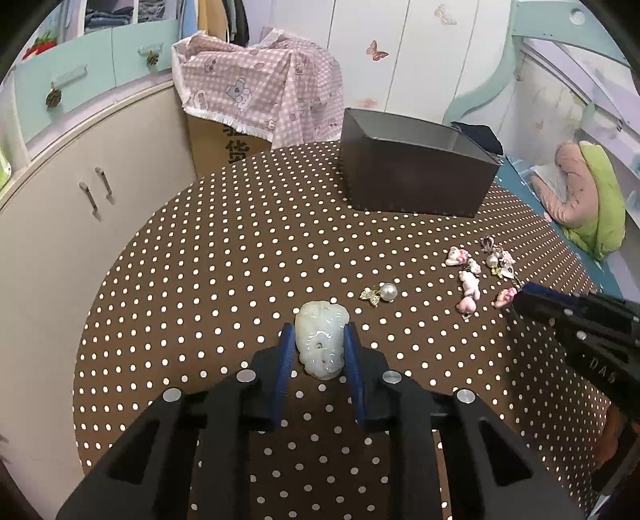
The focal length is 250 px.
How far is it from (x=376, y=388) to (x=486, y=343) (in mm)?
114

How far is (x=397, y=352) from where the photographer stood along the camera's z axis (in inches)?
5.20

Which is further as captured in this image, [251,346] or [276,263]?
[276,263]

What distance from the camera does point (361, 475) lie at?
0.087 m

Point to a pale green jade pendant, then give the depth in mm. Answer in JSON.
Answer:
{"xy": [321, 340], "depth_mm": 124}

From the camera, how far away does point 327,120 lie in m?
1.080

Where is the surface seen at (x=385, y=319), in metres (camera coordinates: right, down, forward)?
(0.039, 0.031, 0.146)

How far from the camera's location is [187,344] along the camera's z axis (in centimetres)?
12.3

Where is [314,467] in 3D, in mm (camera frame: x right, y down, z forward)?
(-3, 94, 89)

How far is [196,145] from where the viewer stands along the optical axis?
2.748ft

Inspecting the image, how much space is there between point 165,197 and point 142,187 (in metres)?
0.149

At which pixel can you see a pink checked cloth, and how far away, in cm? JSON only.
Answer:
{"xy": [256, 92], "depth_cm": 61.7}

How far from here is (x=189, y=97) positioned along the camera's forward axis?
62.9 cm

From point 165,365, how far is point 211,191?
16.7cm

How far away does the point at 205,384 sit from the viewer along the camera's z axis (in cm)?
11.0

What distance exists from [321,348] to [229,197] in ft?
0.537

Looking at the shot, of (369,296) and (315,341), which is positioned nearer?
(315,341)

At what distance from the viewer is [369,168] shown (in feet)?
0.590

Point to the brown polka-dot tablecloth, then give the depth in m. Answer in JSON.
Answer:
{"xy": [224, 264], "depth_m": 0.162}

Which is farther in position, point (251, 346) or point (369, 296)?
point (369, 296)
